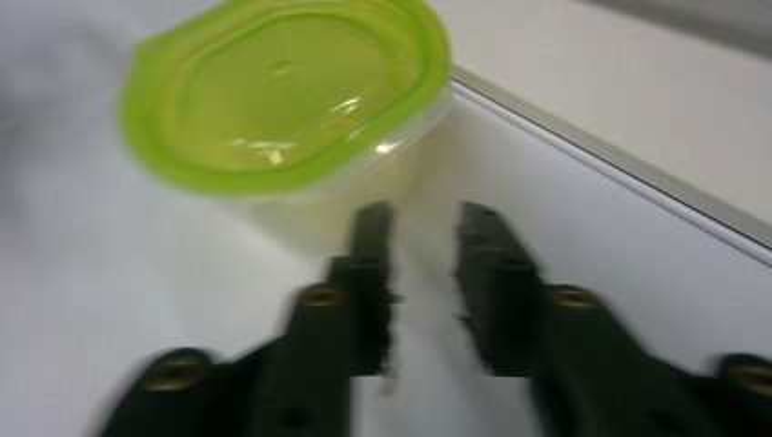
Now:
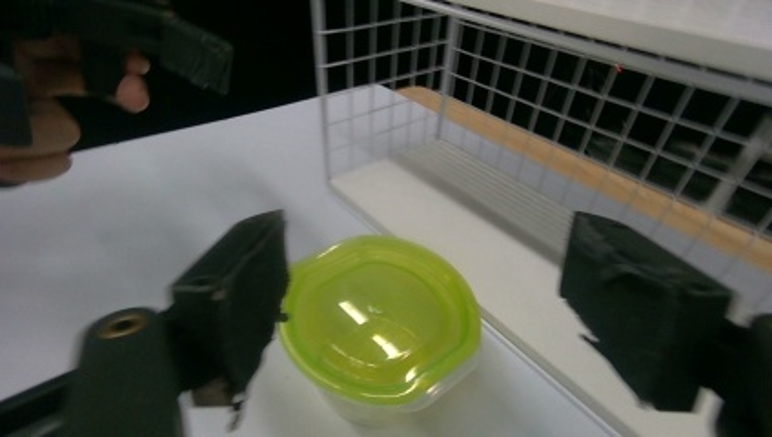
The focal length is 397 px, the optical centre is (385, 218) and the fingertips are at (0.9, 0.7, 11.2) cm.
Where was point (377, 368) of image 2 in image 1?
[296, 146]
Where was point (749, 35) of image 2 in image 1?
out of view
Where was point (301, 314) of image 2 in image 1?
[176, 121]
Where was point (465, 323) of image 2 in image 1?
[424, 54]
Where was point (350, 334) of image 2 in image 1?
[255, 115]
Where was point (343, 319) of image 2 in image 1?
[241, 101]
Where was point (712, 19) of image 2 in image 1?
out of view
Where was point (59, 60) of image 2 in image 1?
out of view
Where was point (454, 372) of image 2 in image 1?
[409, 120]
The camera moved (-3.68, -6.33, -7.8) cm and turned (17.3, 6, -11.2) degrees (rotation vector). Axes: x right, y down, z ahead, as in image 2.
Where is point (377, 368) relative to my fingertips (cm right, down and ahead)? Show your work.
Same point in image 1: (296, 146)
Lens distortion: small
With the camera's turn undone = (296, 146) rotated by (-17.3, -6, 11.2) degrees = (257, 246)
Parallax in y = 246 - 368 = -122 px
Pixels from centre = 246 - 218 = 28 px
Depth = (focal length · move down - pixels from centre · move ahead) / parallax = (397 · (-6.33) - 28 · (-7.8)) / (-122) = (-2513.01 - (-218.4)) / (-122) = -2294.61 / (-122) = 18.8 cm
Right of the camera = (x - centre x) · depth / focal length = (377 - 385) · 18.8 / 397 = -0.4 cm
Down from the camera = (y - centre y) · depth / focal length = (368 - 218) · 18.8 / 397 = 7.1 cm
From the fingertips = (right, down, depth) - fingertips = (-0.4, 7.1, 18.8) - (0.9, 0.7, 11.2) = (-1.3, 6.4, 7.6) cm
Between the fingers? no
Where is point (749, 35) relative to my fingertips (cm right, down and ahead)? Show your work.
Same point in image 1: out of view, so can't triangulate
Depth by eye ≈ 20.6 cm
Right of the camera = (x - centre x) · depth / focal length = (749 - 385) · 20.6 / 397 = 18.9 cm
Down from the camera = (y - centre y) · depth / focal length = (35 - 218) · 20.6 / 397 = -9.5 cm
From the fingertips = (right, down, depth) - fingertips = (18.9, -9.5, 20.6) - (0.9, 0.7, 11.2) = (18.0, -10.2, 9.4) cm
Between the fingers? no
